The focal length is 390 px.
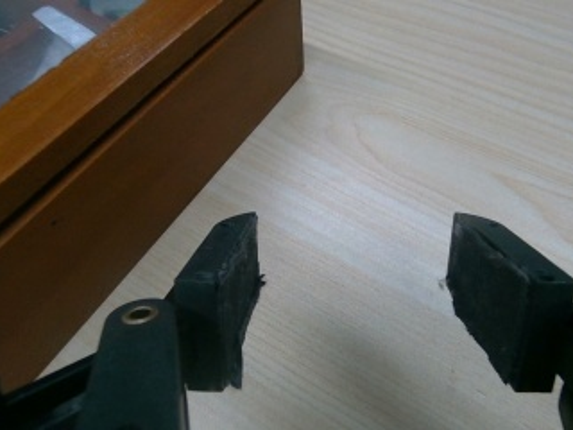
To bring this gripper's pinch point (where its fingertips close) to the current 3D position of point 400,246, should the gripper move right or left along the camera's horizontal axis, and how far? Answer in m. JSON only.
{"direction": "right", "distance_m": 0.026}

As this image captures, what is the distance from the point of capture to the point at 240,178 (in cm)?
17.4

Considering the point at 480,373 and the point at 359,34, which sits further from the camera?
the point at 359,34

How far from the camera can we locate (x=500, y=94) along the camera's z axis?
0.186m

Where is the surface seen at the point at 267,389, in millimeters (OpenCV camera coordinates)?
(-6, 58, 130)

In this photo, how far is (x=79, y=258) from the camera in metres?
0.130

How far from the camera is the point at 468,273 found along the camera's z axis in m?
0.083

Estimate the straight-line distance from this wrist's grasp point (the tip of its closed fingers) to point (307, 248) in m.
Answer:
0.045

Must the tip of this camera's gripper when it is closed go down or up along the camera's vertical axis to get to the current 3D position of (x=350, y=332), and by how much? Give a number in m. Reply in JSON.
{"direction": "down", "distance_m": 0.035}

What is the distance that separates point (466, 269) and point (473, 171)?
3.81 inches

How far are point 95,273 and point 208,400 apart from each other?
58 millimetres

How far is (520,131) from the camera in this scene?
0.174 metres

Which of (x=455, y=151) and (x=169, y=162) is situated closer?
(x=169, y=162)

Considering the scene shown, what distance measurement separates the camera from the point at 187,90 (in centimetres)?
13.7

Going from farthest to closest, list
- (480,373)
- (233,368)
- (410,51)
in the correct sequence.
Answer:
1. (410,51)
2. (480,373)
3. (233,368)

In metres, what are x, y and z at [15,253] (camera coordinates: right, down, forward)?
(-0.072, 0.010, 0.109)

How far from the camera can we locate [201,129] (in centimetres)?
15.3

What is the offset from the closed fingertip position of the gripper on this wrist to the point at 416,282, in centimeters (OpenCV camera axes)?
(3.0, 1.9, 3.2)

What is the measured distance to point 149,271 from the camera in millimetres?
155

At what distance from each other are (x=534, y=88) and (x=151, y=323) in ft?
0.682

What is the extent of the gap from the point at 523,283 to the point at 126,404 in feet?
0.208

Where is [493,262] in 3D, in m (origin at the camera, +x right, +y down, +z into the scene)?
(0.041, 0.009, 0.073)

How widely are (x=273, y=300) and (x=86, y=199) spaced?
0.229 feet

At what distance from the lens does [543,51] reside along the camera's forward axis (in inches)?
7.85

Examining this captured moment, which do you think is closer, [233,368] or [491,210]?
[233,368]

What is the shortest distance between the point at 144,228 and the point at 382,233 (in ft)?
0.301

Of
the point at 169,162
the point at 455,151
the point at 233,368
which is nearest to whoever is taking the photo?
the point at 233,368
